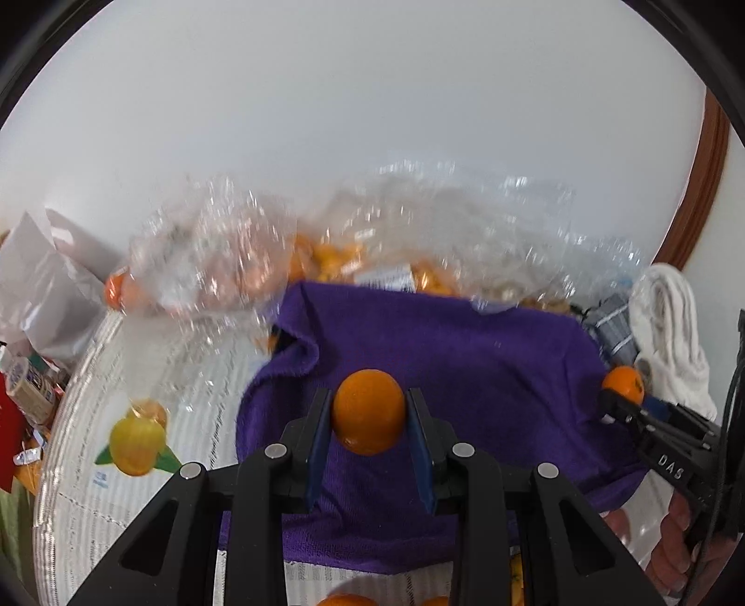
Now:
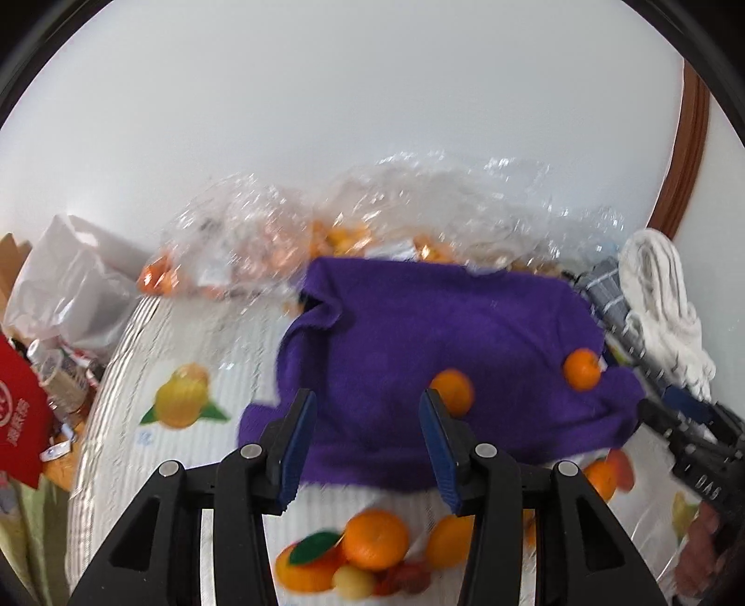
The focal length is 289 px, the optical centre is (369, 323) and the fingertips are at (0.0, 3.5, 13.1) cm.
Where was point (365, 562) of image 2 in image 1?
out of view
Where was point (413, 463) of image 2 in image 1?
[393, 547]
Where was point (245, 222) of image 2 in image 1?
[217, 233]
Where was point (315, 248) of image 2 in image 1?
[298, 268]
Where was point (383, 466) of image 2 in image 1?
[361, 548]
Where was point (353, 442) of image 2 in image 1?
[330, 517]
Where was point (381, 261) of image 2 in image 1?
[373, 290]
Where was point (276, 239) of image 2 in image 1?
[251, 256]
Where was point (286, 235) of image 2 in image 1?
[263, 252]
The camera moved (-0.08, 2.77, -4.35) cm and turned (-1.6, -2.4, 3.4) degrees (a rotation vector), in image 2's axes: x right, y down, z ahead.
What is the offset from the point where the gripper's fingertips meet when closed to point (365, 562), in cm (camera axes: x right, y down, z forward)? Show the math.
In image 1: out of view, so can't triangulate
Depth ~ 12.1 cm
Right of the camera ~ -0.2 cm
Down from the camera ~ 13.4 cm
Offset = (right, down, depth) - fingertips = (-0.2, 13.4, 12.1) - (0.0, 3.5, 13.1) = (-0.2, 9.9, -1.0) cm
Would closing now pinch that exact spot? no
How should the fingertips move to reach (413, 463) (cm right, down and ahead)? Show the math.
In image 1: (393, 547)
Lens distortion: too large to triangulate
Depth ~ 15.6 cm
Right of the camera ~ 2.6 cm
Down from the camera ~ 8.3 cm
Offset = (right, down, depth) - fingertips = (2.6, 8.3, 15.6) - (0.0, 3.5, 13.1) = (2.6, 4.8, 2.5) cm
Would closing now pinch that exact spot? no
